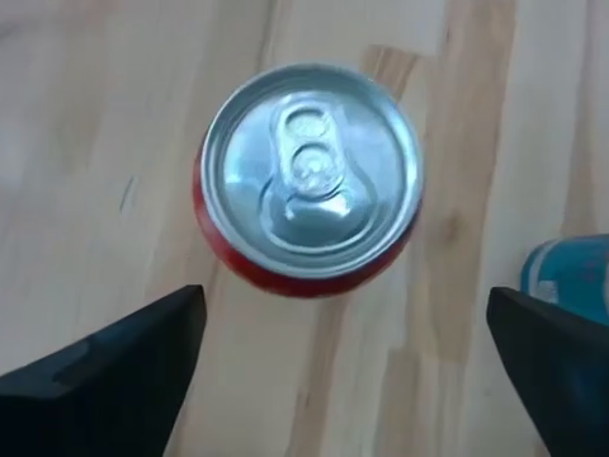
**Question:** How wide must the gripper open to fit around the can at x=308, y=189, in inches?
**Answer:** Something like 2.2 inches.

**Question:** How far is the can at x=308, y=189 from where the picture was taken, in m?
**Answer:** I'd estimate 0.100 meters.

